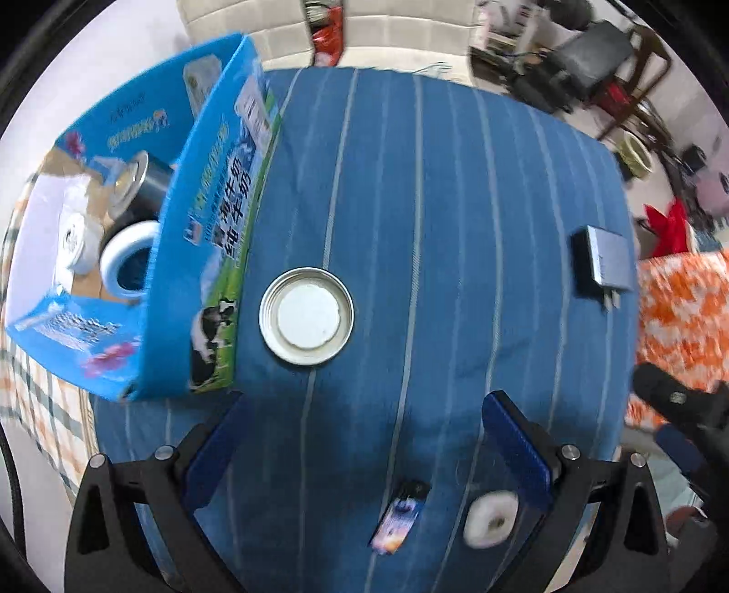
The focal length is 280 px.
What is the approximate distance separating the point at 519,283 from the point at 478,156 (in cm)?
12.2

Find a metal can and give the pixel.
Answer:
(141, 183)

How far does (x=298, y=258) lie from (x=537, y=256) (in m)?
0.198

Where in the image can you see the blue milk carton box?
(214,236)

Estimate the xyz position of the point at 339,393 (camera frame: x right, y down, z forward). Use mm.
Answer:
(-20, 59, 196)

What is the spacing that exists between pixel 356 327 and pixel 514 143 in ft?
0.784

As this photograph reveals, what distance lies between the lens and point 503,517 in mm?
177

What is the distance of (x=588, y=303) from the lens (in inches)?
7.86

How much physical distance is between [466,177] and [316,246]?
141mm

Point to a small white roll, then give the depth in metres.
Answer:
(489,521), 0.177 metres

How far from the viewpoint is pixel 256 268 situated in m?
0.206

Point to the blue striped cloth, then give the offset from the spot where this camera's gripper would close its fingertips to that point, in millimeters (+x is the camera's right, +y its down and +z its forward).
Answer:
[456, 228], offset (71, -100, 78)

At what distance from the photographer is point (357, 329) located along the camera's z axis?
0.201 m

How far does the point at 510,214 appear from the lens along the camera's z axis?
209 mm

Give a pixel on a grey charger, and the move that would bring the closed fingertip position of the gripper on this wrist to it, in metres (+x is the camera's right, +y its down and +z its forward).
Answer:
(604, 260), offset (0.227, -0.083, 0.063)

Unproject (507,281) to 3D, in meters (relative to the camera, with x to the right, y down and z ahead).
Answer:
(0.112, -0.023, 0.203)

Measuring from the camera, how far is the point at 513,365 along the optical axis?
196 mm

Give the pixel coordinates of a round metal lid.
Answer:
(306, 315)

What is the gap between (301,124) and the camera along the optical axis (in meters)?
0.222

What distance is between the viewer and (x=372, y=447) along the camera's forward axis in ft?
0.626
